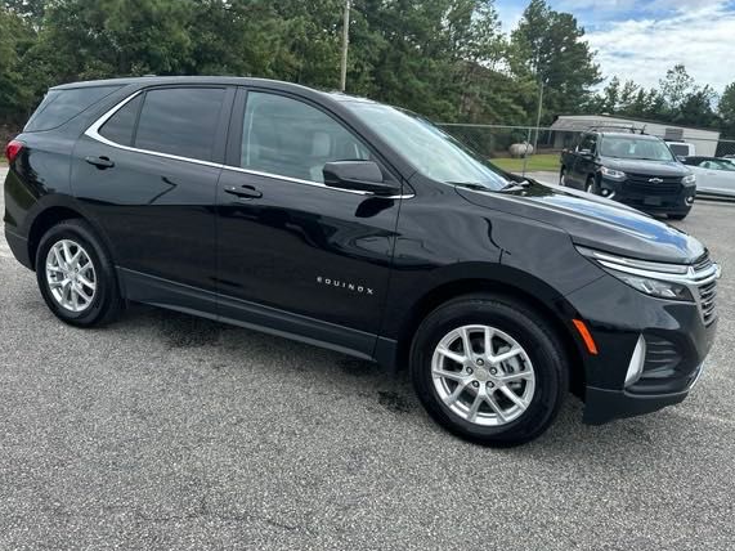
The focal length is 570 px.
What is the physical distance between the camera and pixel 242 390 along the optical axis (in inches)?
128

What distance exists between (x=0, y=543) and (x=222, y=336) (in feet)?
6.82

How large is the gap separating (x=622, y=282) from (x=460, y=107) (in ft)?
153

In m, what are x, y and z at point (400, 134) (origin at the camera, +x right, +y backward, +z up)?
(0.19, -3.26, 0.81)

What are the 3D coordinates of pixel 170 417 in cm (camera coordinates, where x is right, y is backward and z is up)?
(-102, -293, -74)

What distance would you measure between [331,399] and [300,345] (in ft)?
2.54

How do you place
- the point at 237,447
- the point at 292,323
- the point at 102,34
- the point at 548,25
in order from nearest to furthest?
1. the point at 237,447
2. the point at 292,323
3. the point at 102,34
4. the point at 548,25

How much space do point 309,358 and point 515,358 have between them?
4.94 feet

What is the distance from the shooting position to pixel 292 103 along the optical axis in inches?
127

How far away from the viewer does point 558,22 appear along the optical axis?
7888cm

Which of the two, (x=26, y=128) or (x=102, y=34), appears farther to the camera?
(x=102, y=34)

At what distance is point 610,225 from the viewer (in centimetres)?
274

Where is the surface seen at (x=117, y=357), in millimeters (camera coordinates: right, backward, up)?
(-1586, -3588, -520)

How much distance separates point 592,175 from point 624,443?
9.22 m

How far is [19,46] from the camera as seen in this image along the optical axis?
23386mm

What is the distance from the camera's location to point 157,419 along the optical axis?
114 inches

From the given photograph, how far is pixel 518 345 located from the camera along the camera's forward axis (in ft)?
8.73

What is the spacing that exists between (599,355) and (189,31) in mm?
25638

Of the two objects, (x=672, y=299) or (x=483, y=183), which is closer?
(x=672, y=299)

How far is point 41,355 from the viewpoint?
11.6ft

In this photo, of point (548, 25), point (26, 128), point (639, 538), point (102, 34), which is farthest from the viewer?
point (548, 25)

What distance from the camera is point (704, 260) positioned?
2.88 metres

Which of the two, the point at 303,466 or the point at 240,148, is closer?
the point at 303,466
